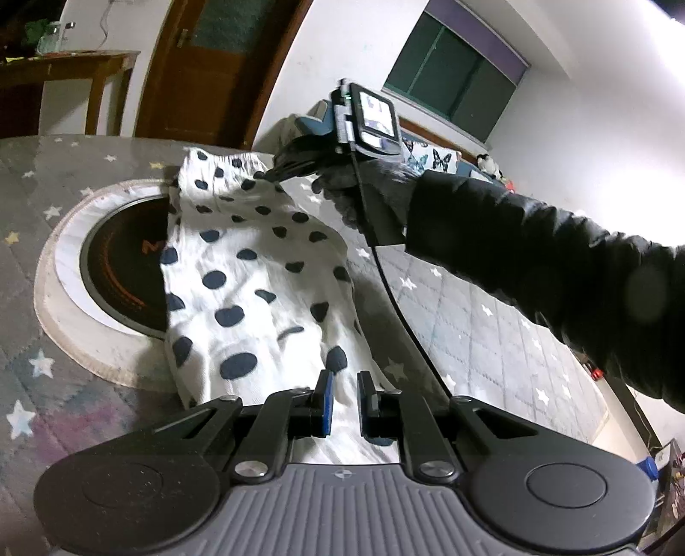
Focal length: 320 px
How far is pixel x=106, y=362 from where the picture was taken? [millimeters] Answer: 165
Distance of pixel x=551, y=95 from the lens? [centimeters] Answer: 250.9
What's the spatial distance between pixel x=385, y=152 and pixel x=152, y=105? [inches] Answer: 85.7
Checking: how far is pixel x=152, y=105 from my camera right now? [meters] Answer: 1.556
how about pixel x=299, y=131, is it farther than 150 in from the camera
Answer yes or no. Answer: no
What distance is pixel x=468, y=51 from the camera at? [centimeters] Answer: 249.5
